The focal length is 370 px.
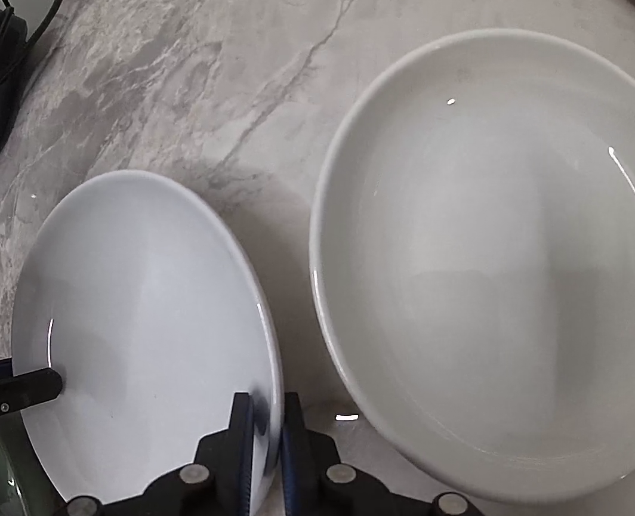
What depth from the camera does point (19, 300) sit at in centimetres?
15.6

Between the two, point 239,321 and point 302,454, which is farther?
point 239,321

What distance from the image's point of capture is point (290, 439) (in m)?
0.088

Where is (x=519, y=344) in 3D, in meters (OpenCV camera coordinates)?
(0.073, 0.027, 0.113)

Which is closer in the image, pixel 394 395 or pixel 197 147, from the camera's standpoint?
pixel 394 395

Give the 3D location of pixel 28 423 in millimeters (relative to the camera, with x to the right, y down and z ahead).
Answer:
(-164, 91, 145)

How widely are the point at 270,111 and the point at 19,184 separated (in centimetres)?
23.6

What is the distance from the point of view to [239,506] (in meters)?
0.063

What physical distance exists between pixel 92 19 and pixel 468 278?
339mm

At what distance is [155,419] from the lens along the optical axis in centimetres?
14.4

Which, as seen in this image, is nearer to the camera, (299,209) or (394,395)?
(394,395)

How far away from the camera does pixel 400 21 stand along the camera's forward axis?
139mm

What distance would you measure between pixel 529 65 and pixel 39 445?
30.0cm

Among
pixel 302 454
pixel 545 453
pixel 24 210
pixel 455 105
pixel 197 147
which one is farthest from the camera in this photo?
pixel 24 210

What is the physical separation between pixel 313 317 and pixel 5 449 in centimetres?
20.2

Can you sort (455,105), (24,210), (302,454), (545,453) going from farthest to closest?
(24,210) → (455,105) → (545,453) → (302,454)

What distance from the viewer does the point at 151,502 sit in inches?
2.19

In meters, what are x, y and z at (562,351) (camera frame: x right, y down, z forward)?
(0.090, 0.029, 0.107)

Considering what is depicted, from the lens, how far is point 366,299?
12.7cm

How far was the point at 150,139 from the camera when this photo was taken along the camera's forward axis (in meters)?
0.176

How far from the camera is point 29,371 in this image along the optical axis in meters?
0.155

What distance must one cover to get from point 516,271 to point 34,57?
44.8 centimetres

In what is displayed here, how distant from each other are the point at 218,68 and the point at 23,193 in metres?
0.197
